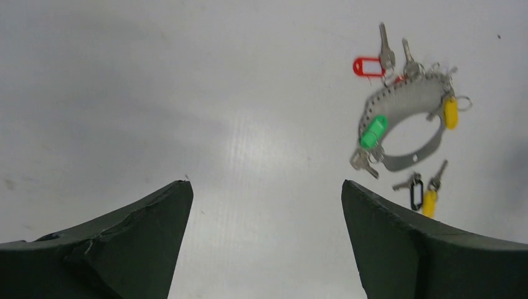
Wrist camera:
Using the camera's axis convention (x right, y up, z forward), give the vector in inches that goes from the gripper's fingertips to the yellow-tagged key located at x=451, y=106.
(10.4, 3.3, 9.0)
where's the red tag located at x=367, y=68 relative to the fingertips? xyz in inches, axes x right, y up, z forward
(4.8, 4.7, 6.8)
